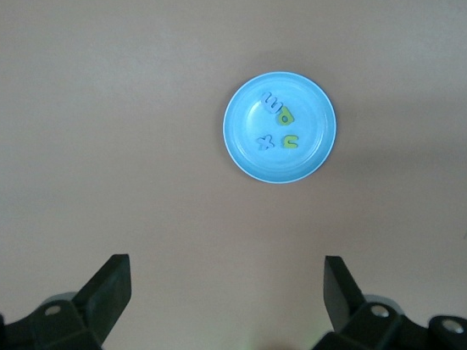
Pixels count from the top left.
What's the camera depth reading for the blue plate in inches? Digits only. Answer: 23.7
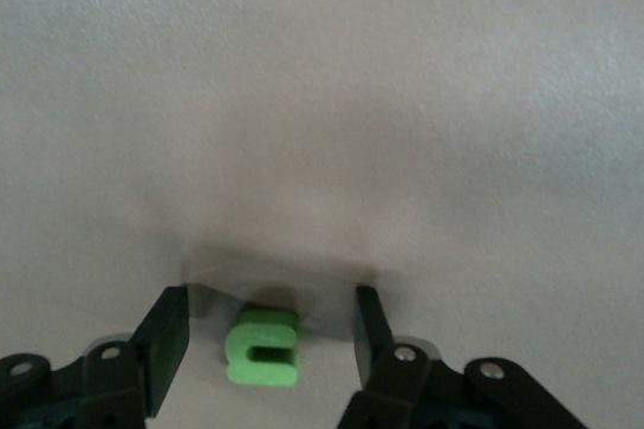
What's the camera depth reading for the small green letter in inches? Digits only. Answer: 5.9
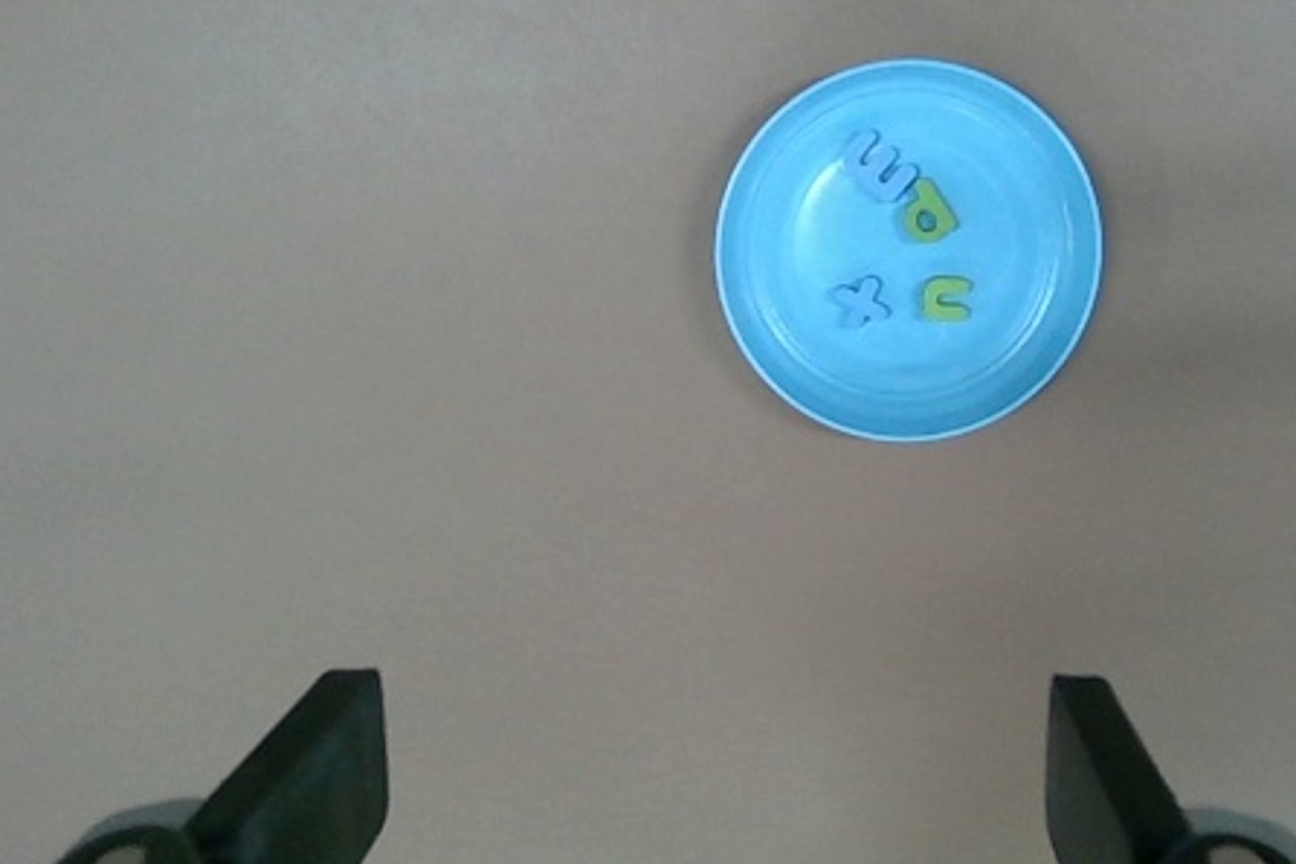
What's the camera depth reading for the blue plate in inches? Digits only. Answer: 23.6
